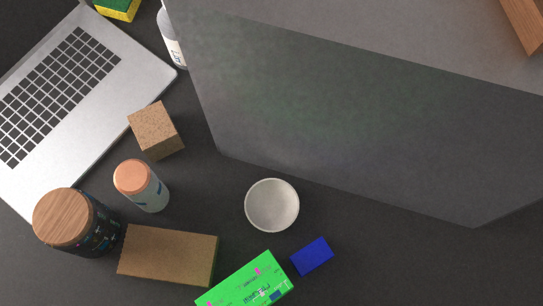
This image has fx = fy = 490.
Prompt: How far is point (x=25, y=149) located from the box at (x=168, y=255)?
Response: 12.5 in

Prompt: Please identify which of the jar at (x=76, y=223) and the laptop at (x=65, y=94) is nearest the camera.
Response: the jar

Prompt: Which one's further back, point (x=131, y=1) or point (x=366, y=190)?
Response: point (x=131, y=1)

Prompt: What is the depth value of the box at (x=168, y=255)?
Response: 29.9 in

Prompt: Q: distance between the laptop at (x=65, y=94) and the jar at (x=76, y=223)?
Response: 11.7 in

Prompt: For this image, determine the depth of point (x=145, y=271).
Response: 29.6 in

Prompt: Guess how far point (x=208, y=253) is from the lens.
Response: 29.9 in

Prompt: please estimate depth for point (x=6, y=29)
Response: 33.2 in

